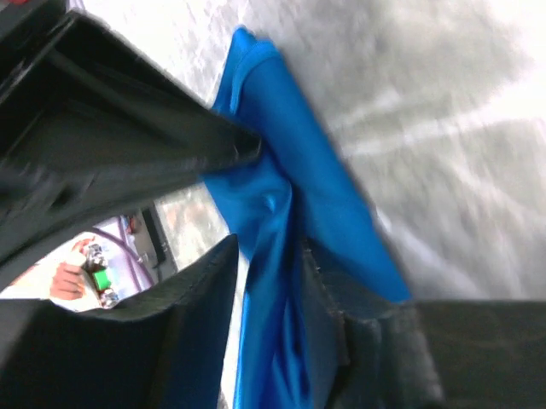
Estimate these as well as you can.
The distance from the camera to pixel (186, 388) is 0.08 metres.
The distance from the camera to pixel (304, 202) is 0.14 metres.
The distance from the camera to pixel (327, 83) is 0.13 metres.
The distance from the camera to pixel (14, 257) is 0.09 metres.
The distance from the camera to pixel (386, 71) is 0.11 metres.
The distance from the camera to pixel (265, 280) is 0.14 metres.
